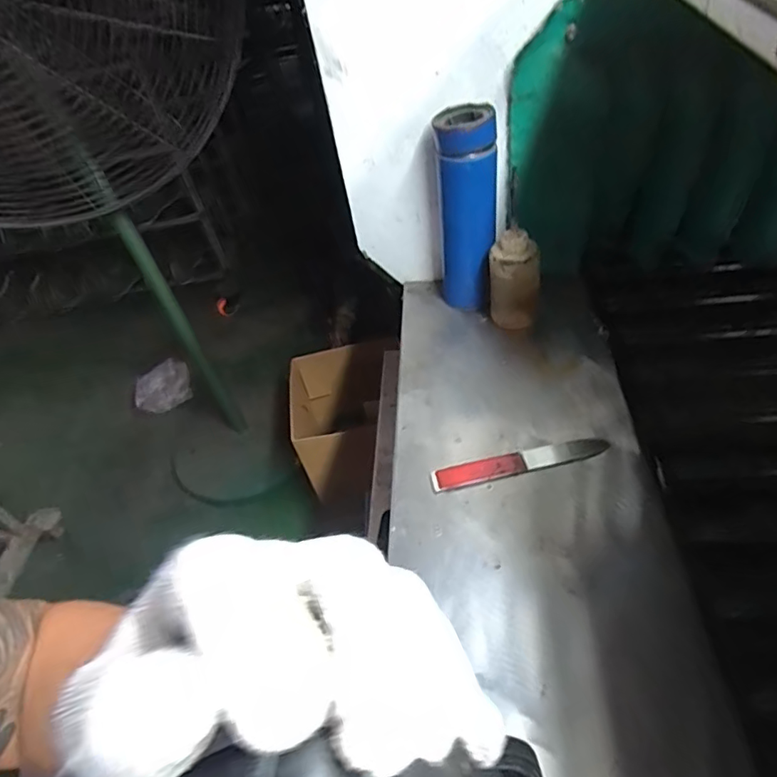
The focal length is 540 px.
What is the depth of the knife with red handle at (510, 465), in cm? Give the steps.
Edge pixels: (432, 483), (609, 442)
Actual span ~ 16.9 cm
Apparent span = sqrt((609 - 432)**2 + (483 - 442)**2) = 182 px
Distance from the camera = focal length * actual span / apparent span = 540 * 16.9 / 182 = 50.1 cm
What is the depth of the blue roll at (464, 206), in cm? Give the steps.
Edge pixels: (463, 104), (470, 310)
Actual span ~ 23.2 cm
Apparent span = sqrt((470 - 463)**2 + (310 - 104)**2) = 206 px
Distance from the camera = focal length * actual span / apparent span = 540 * 23.2 / 206 = 60.8 cm
